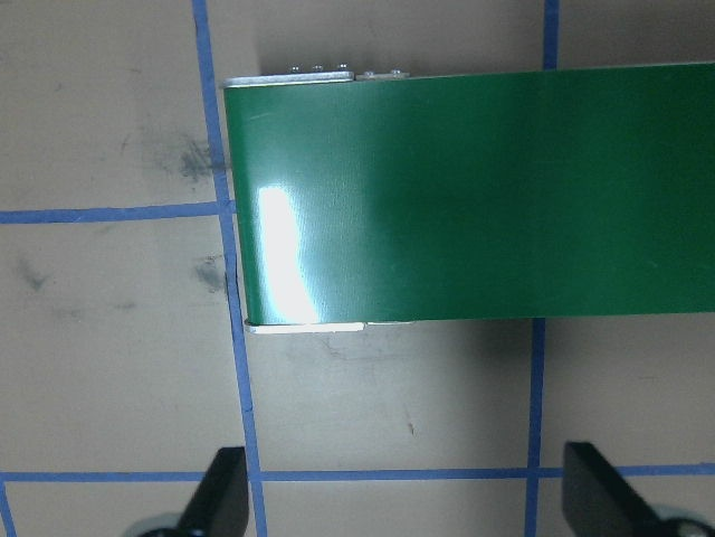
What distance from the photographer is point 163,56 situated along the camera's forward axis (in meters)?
0.38

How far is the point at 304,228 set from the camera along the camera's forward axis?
1.091 ft

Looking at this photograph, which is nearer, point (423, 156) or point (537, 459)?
point (423, 156)

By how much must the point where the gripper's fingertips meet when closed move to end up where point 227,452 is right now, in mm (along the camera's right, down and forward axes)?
(-49, -8, -20)

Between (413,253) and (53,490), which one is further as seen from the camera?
(53,490)

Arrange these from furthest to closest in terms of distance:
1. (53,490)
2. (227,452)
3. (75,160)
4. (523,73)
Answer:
(53,490), (75,160), (523,73), (227,452)

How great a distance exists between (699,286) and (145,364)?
0.42 meters

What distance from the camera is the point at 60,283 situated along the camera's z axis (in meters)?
0.42

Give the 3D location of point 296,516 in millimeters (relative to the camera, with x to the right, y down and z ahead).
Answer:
(-59, 224, 466)

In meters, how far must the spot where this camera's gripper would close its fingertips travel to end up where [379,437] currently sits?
0.29

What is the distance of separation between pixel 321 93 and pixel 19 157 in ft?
0.84

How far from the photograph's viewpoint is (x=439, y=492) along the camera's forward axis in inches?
17.81

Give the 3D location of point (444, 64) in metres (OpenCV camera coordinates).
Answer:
(0.058, -0.144, 0.366)

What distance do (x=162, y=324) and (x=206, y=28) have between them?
23.2 cm

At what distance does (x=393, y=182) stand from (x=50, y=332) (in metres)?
0.32

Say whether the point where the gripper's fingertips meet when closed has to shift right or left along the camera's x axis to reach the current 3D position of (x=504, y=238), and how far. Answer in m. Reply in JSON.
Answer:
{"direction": "right", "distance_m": 0.079}

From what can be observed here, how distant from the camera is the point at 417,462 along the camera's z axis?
446mm

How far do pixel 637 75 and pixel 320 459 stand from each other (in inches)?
14.70

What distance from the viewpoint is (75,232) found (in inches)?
16.20

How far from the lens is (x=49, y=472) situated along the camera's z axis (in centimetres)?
46.9

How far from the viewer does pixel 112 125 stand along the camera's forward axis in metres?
0.39

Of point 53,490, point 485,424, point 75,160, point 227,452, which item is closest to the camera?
point 227,452

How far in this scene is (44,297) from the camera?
426mm

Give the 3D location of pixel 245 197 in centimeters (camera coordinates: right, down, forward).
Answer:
(-7.4, -4.5, 32.8)

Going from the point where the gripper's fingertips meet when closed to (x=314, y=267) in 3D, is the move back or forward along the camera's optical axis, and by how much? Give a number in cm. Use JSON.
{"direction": "forward", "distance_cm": 17.8}

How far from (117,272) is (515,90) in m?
0.33
